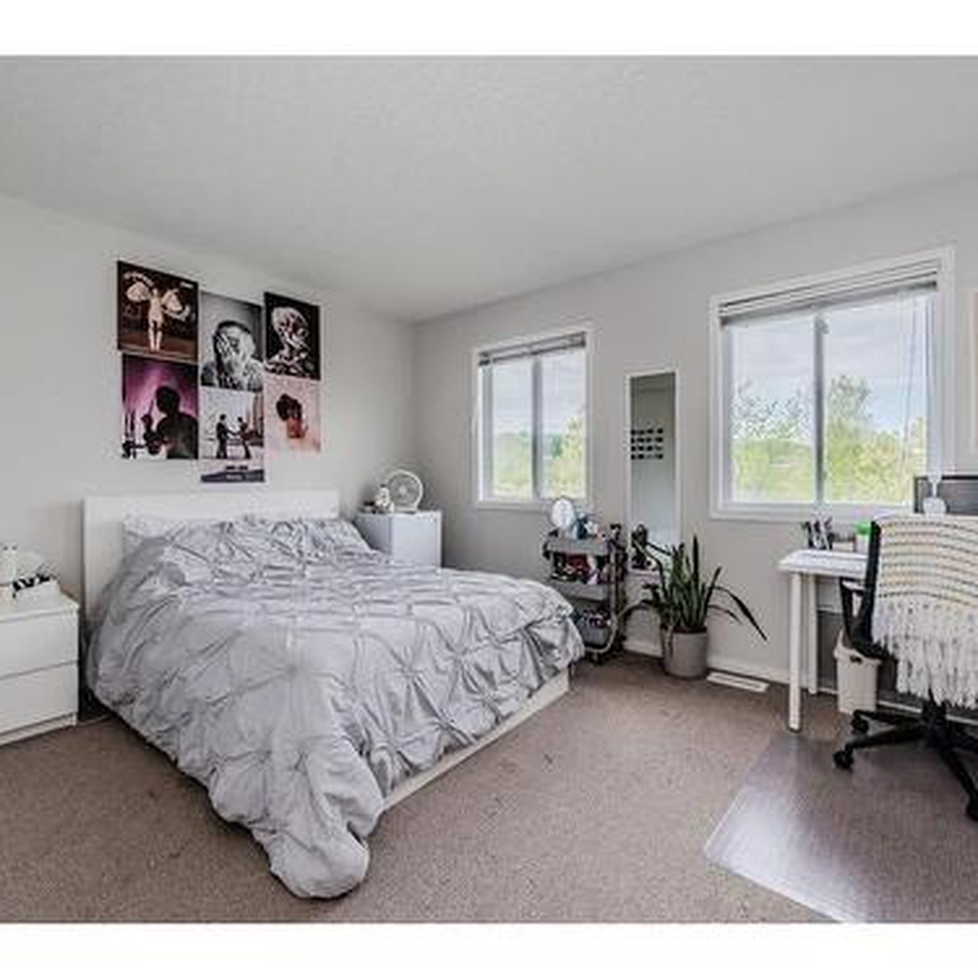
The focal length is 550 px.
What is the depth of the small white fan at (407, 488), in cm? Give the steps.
Opposite edges: (404, 469), (404, 512)
Physical span ≈ 34.0 cm
Span in pixels = 512 - 469 = 43 px
Depth = focal length * physical span / span in pixels = 550 * 34.0 / 43 = 434.9 cm
